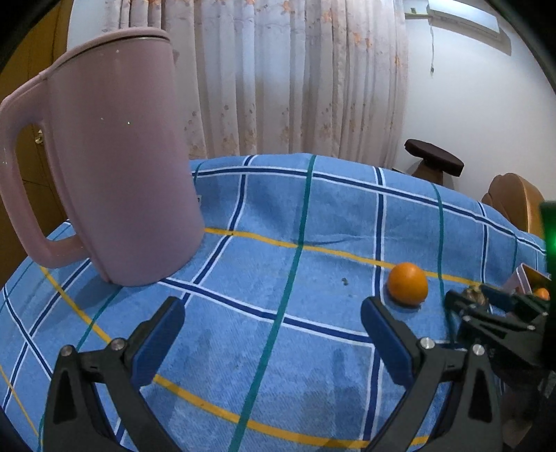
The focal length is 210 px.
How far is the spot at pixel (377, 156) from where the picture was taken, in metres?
around 1.720 metres
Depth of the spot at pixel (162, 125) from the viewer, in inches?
around 5.0 inches
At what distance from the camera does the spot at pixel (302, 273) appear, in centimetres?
around 18.2 centimetres
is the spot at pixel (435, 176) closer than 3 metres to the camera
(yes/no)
yes
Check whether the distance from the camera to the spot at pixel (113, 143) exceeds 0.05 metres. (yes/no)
yes
